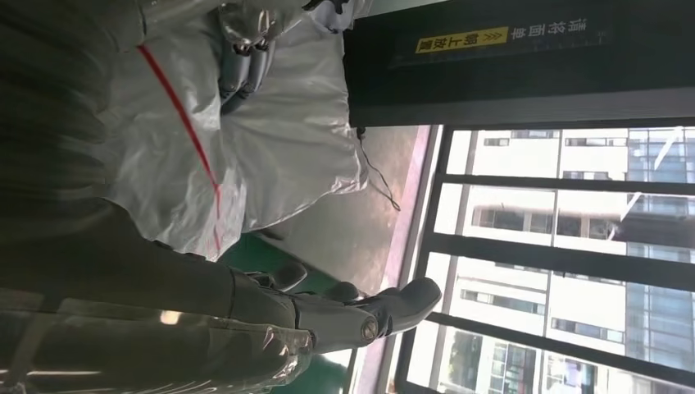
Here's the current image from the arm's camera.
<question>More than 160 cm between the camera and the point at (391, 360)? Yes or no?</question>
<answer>yes</answer>
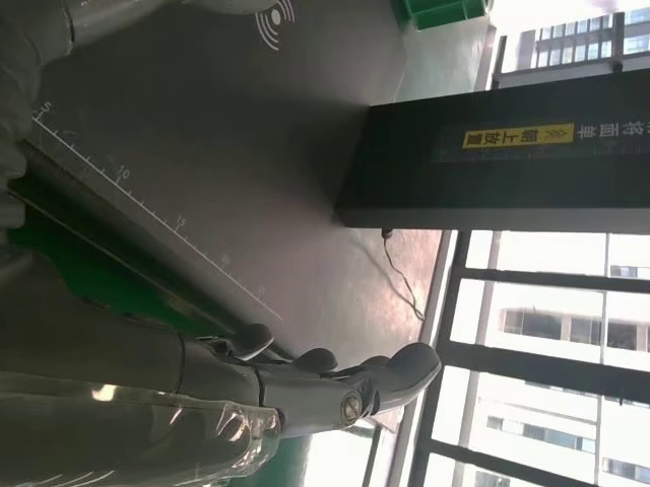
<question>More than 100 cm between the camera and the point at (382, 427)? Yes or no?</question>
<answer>no</answer>
